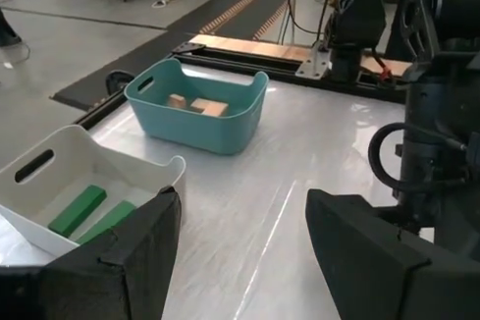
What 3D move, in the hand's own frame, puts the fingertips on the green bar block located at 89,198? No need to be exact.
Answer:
left: 18 cm, down: 16 cm, forward: 28 cm
